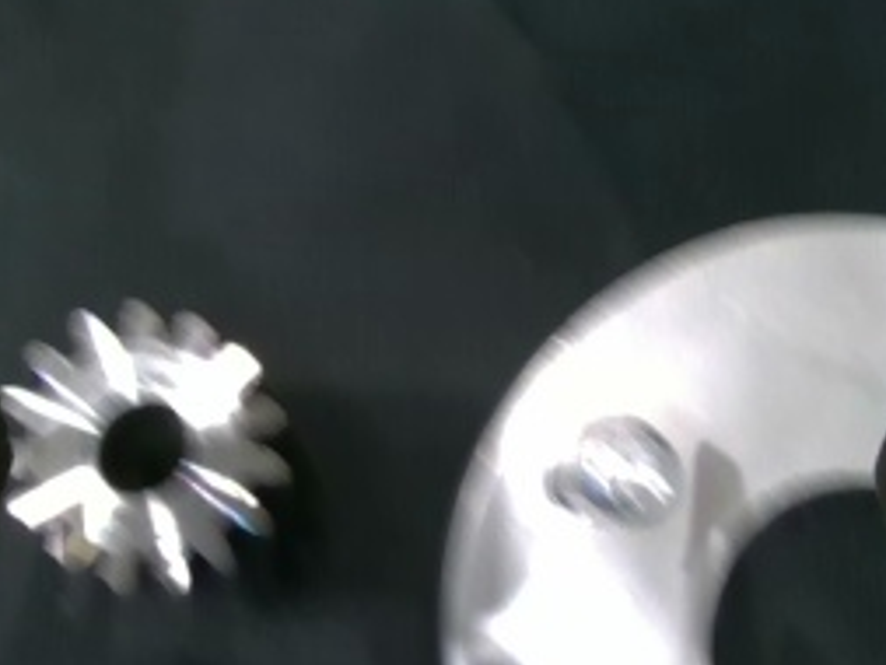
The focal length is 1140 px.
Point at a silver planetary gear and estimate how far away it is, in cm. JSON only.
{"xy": [145, 418], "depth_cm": 17.2}
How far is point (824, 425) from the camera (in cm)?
19.7
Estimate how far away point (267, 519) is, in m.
0.196
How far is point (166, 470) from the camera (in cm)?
17.2
